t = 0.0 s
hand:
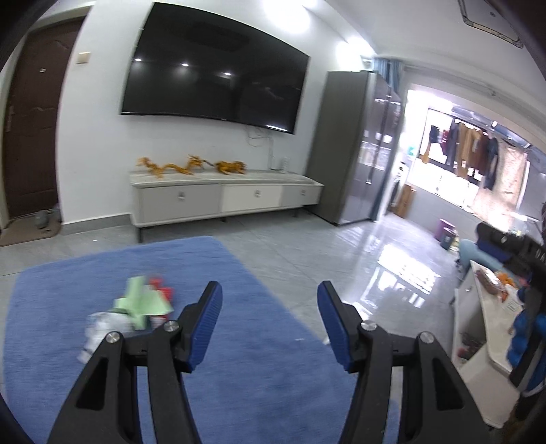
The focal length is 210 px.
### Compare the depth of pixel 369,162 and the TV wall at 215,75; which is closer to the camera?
The TV wall at 215,75.

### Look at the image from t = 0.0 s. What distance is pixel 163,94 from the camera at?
1.045 m.

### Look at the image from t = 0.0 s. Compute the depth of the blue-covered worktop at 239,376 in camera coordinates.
0.254 m.

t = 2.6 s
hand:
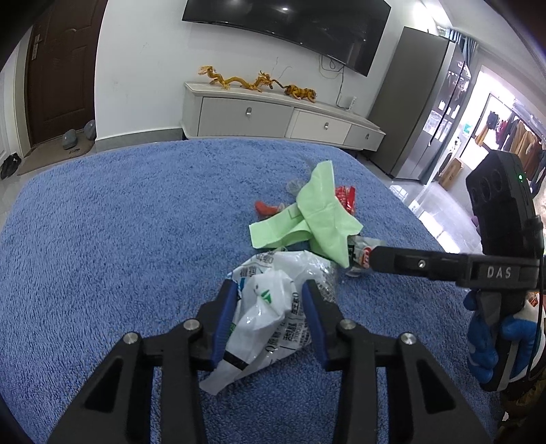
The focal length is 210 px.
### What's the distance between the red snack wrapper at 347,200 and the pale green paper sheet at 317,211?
0.068 m.

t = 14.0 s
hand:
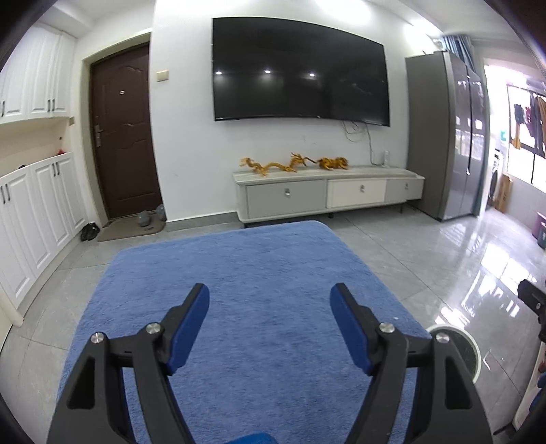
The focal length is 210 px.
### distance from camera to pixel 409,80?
1.432 m.

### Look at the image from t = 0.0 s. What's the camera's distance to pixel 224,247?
0.552 m.

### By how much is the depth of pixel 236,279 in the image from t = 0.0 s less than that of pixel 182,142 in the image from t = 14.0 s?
0.918 m.

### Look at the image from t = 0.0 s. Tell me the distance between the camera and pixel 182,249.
0.503 m.

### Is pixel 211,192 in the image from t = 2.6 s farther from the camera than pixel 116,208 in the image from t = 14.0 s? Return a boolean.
False

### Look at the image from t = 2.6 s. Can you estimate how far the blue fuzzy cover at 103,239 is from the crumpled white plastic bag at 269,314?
0.145 m.

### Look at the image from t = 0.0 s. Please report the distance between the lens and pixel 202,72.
1.122 m.

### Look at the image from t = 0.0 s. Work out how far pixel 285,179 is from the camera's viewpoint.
1.941 m.

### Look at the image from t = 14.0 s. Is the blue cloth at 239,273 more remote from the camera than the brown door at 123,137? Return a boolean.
False

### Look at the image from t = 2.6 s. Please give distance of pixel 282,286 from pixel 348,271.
0.087 m.

